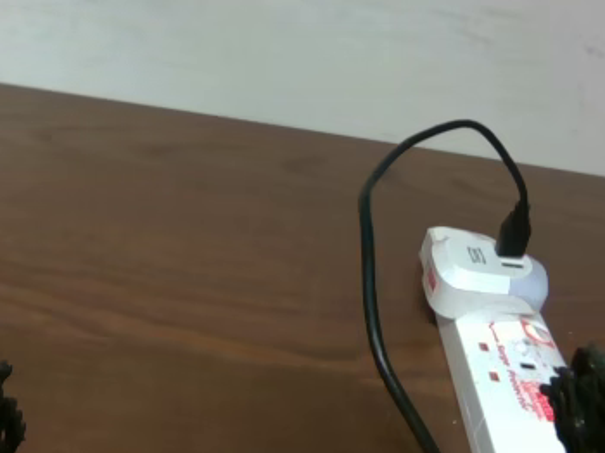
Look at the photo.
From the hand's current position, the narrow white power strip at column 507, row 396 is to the right.
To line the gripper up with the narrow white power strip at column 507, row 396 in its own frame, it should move 13 cm right and 15 cm down.
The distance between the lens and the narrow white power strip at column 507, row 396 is 30 cm.
